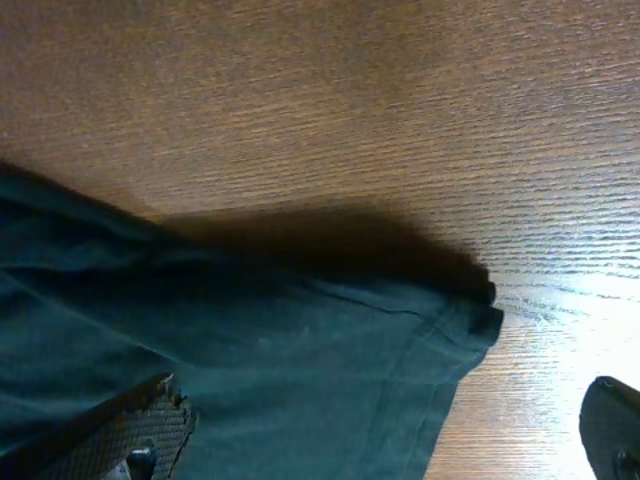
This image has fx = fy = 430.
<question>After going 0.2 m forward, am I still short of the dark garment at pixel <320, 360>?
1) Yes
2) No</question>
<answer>2</answer>
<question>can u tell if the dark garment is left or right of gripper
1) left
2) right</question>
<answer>1</answer>
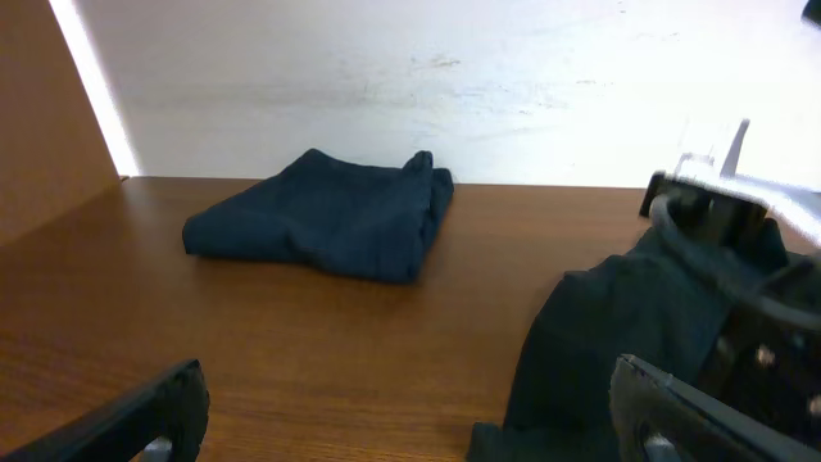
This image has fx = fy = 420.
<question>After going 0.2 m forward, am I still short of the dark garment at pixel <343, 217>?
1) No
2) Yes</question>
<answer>2</answer>
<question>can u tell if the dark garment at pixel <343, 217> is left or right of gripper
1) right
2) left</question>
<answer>2</answer>
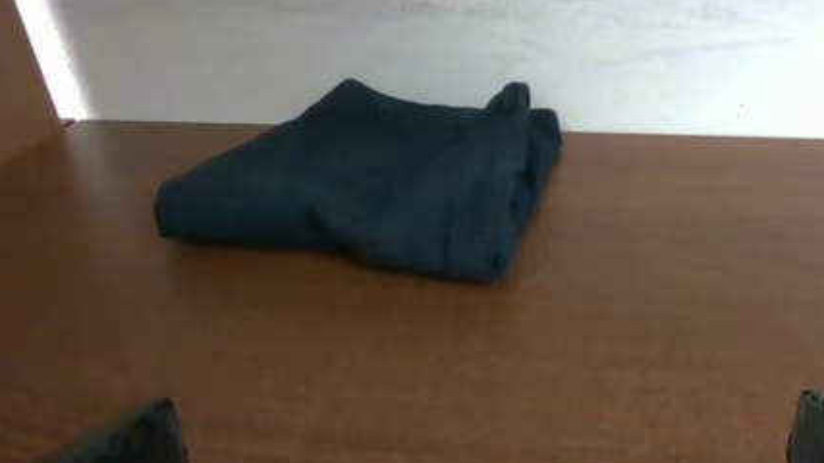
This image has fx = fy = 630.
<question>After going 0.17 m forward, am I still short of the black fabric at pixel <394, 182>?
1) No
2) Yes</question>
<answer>2</answer>
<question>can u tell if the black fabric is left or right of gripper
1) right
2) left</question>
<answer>2</answer>
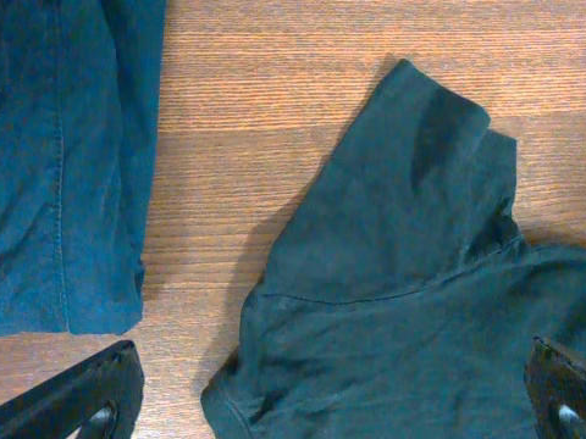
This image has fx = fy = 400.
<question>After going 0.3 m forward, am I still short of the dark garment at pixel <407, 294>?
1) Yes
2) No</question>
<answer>2</answer>
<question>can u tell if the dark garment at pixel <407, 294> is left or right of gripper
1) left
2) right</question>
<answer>2</answer>
